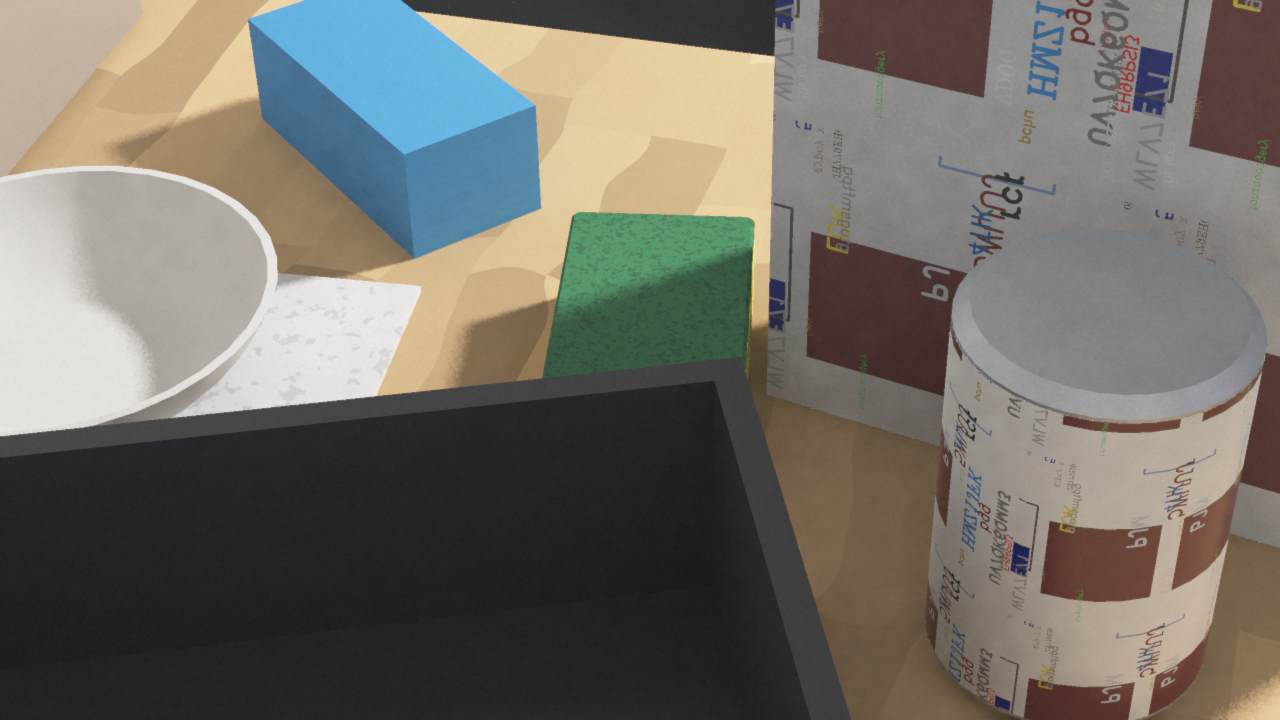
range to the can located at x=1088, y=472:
50.3 centimeters.
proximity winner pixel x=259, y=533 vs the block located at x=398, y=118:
Pixel x=259, y=533.
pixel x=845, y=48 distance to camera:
58.3 centimeters.
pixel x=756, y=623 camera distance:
52.7 centimeters.
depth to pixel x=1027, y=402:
49.9 centimeters.
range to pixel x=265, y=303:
64.9 centimeters.
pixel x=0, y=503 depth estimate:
54.5 centimeters.
